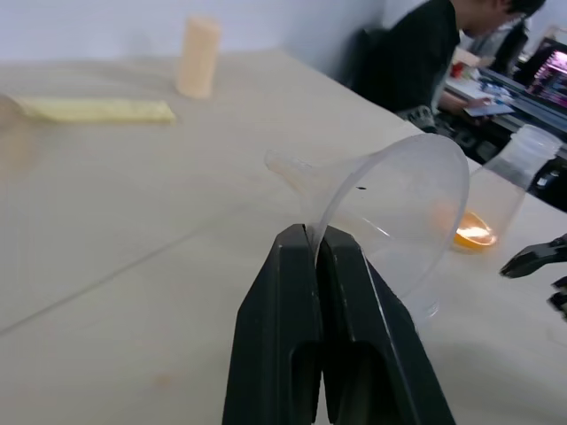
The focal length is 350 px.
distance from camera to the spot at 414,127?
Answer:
approximately 79.9 cm
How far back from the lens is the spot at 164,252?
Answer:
approximately 30.6 cm
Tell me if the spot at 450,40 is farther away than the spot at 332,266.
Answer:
yes
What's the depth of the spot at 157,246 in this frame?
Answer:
approximately 31.0 cm
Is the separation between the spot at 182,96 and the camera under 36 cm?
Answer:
no
